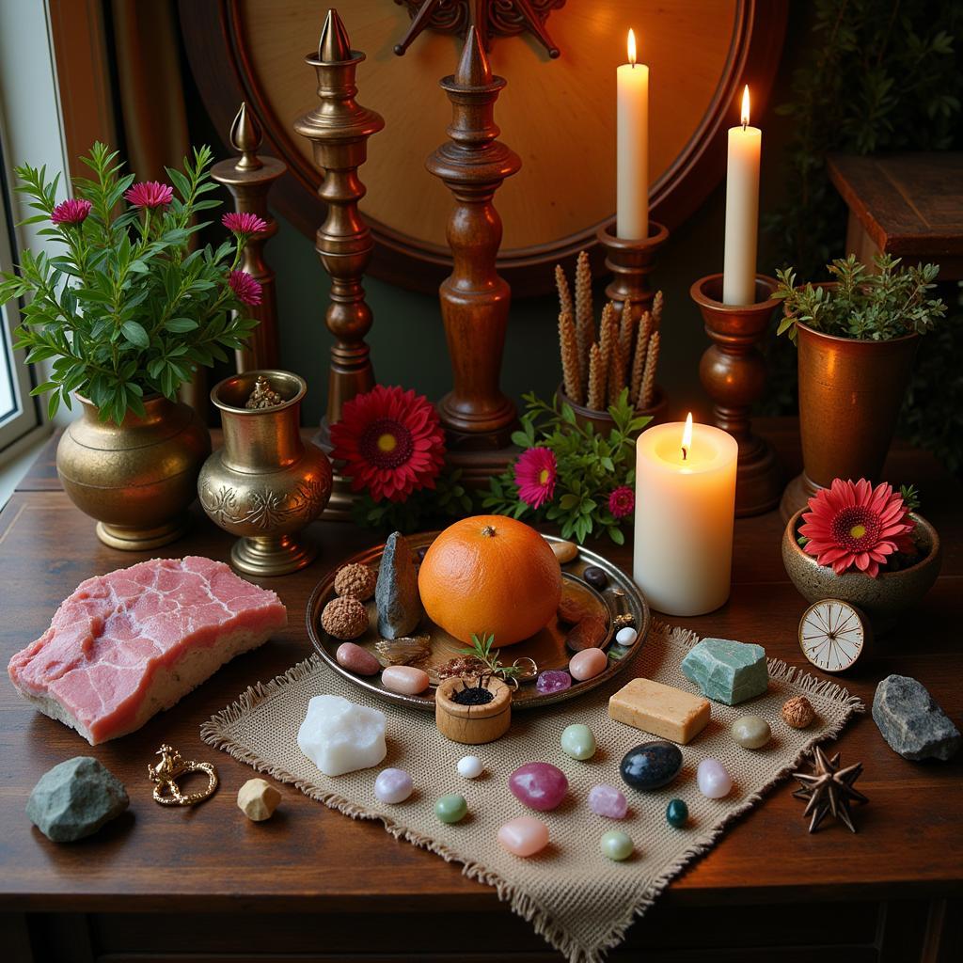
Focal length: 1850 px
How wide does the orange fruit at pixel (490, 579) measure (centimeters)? Roughly 8.5 centimeters
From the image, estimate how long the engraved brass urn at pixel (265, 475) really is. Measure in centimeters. Roughly 12.9 centimeters
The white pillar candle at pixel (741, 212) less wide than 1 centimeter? No
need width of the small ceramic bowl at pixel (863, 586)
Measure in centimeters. Roughly 8.9 centimeters
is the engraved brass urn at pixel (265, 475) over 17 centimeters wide No
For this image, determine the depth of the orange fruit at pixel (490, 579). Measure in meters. Roughly 1.093 meters
